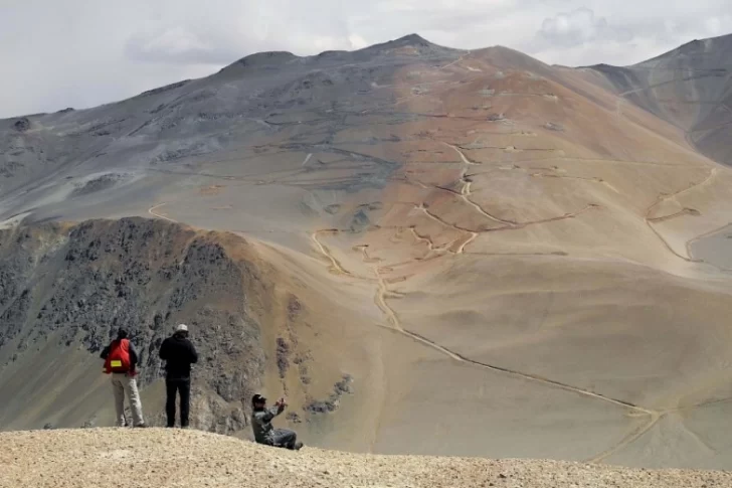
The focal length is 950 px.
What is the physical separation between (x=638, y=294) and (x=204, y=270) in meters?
16.1

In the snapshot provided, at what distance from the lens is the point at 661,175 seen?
196ft

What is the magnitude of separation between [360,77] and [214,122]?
1297cm

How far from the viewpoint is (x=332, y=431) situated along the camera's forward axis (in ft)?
97.0

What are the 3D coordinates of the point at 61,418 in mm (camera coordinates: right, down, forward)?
(-10451, 5977, 32562)

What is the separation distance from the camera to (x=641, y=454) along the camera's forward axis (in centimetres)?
2612

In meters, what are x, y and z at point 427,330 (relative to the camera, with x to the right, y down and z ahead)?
(2.27, 3.17, 34.72)

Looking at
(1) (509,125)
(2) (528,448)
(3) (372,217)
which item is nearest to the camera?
(2) (528,448)

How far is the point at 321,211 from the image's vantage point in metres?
52.1

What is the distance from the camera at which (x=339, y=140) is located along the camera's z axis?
213ft

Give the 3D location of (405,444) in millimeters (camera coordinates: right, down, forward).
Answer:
(1168, 5885, 27875)

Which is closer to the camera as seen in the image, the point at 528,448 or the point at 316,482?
the point at 316,482

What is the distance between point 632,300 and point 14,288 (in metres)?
28.6

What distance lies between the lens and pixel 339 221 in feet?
167

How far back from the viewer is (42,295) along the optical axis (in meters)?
43.4

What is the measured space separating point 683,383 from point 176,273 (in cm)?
1916

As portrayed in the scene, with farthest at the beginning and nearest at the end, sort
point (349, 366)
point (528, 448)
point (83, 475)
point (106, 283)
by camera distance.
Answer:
point (106, 283) → point (349, 366) → point (528, 448) → point (83, 475)

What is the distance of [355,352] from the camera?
3306cm

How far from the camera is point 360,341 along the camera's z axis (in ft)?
111

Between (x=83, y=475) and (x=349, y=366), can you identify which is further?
(x=349, y=366)

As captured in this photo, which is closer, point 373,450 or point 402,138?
point 373,450

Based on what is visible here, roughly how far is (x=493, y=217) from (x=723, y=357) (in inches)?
743

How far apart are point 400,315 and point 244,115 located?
41.7 metres
